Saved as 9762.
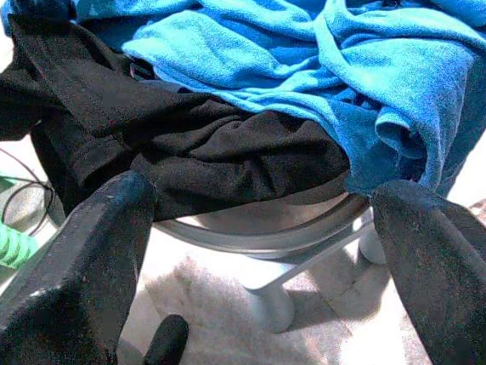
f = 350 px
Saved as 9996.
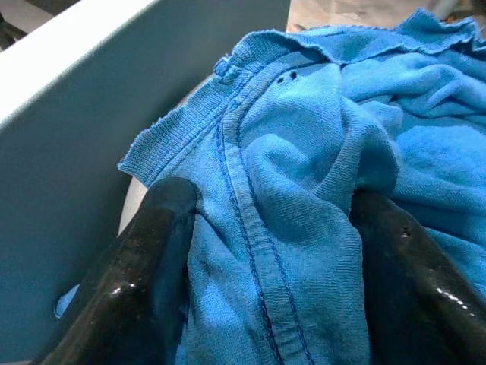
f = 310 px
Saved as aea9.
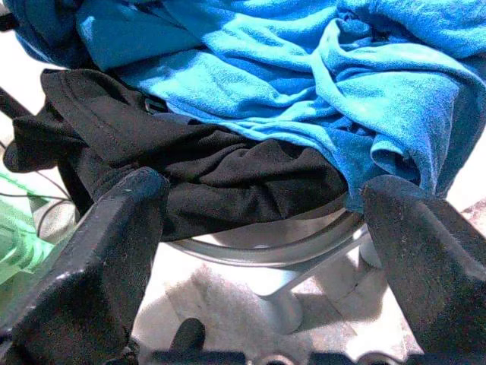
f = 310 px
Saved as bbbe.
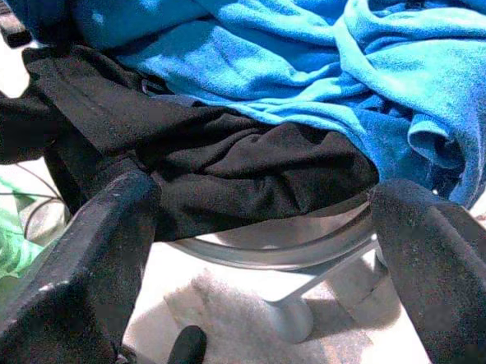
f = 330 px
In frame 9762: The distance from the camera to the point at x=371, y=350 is 63.4cm.
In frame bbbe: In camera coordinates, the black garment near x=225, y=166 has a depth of 16.5cm.
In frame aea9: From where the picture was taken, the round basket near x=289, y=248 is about 24.9cm away.
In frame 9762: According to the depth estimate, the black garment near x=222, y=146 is 17.7cm from the camera.
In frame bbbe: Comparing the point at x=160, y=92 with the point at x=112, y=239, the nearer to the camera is the point at x=112, y=239.
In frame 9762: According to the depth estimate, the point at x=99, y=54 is 21.1cm from the camera.
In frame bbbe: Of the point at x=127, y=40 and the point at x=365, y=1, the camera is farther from the point at x=127, y=40.
